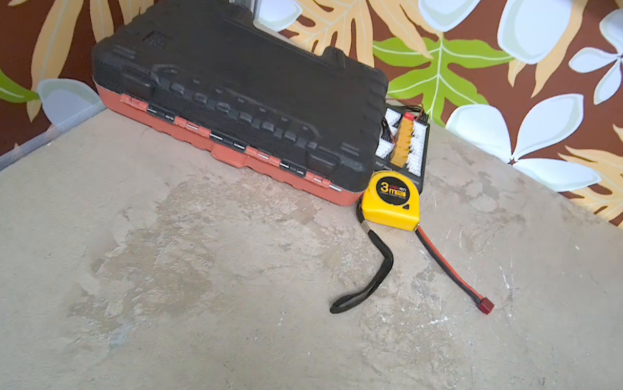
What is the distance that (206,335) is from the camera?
23.3 centimetres

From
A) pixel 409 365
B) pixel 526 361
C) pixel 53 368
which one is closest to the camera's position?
pixel 53 368

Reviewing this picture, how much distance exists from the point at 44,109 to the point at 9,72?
49mm

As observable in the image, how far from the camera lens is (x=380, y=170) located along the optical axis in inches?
15.26

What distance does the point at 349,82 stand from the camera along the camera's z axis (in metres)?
0.395

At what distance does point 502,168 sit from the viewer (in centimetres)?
50.3

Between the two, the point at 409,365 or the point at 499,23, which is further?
the point at 499,23

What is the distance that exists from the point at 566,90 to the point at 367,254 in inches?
14.60

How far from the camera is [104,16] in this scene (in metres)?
0.366

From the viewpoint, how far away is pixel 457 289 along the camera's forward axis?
1.077 ft

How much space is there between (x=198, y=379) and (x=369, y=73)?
0.349 m

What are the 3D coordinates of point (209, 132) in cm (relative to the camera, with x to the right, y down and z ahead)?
(-9.2, -5.1, 31.8)

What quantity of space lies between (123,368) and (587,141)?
0.605 metres

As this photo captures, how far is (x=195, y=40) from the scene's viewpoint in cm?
35.6

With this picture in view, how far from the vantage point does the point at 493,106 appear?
0.522 metres

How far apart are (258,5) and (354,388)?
1.798ft

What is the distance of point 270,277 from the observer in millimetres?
277

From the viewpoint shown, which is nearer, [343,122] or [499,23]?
[343,122]

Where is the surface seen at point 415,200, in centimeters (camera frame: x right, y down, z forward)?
(10.4, 0.7, 34.9)

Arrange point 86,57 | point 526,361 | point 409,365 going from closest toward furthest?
point 409,365 → point 526,361 → point 86,57

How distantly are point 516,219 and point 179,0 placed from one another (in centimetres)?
46.0

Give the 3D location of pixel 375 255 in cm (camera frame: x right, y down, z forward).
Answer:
(6.1, 5.5, 32.5)

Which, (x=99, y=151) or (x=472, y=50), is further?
(x=472, y=50)
